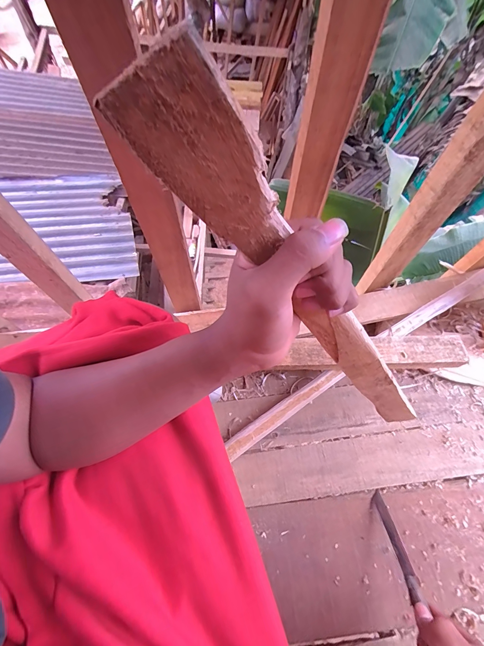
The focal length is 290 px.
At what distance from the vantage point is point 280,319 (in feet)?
0.57

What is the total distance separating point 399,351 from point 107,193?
78.19 inches

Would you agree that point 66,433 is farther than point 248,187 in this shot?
Yes

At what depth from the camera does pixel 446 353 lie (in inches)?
20.01

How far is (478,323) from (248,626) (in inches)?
25.33

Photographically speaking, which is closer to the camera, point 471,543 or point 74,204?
point 471,543

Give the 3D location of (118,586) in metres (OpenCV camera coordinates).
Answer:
(-0.116, 0.246, 0.273)

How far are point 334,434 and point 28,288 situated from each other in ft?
5.07

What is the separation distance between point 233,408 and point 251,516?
0.18 metres

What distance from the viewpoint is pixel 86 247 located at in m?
1.66

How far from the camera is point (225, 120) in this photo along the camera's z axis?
0.11m

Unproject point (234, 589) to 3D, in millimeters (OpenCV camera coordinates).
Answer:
(-7, 275, 302)

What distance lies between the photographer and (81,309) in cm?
36.6

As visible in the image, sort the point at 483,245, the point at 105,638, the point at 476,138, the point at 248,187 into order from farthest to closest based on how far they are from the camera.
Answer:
the point at 483,245 > the point at 476,138 > the point at 105,638 > the point at 248,187

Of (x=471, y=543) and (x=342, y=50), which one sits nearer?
(x=342, y=50)

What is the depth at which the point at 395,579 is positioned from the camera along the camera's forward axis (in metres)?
0.45

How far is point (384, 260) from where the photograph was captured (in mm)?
542

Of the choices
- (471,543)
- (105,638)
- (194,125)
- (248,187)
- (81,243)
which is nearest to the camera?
(194,125)

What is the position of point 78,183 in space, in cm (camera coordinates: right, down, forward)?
(-106.4, -90.7, 189.4)

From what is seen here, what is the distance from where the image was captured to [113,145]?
28.5 centimetres

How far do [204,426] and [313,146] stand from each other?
1.076 feet

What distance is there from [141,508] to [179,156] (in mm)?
325

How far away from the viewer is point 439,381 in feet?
1.85
